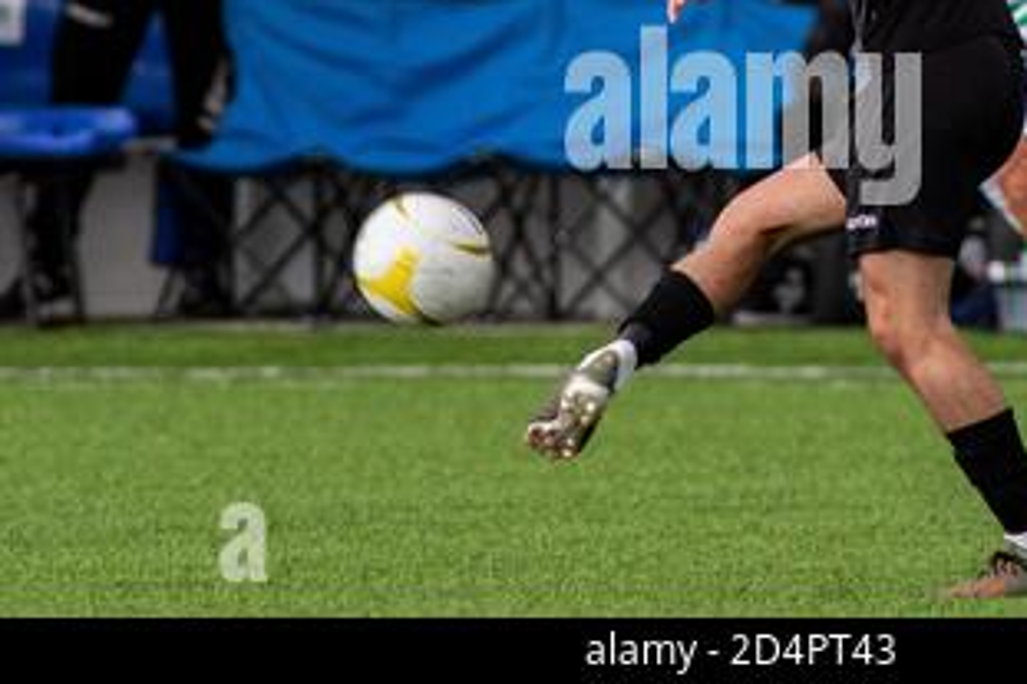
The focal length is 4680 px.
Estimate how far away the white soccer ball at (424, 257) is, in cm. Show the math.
Edges: (351, 257), (494, 257)
Physical size ≈ 29.4 cm
Size in the image = 494 - 351 = 143 px
Distance = focal length × physical size / size in the image = 4680 × 29.4 / 143 = 962.2 cm
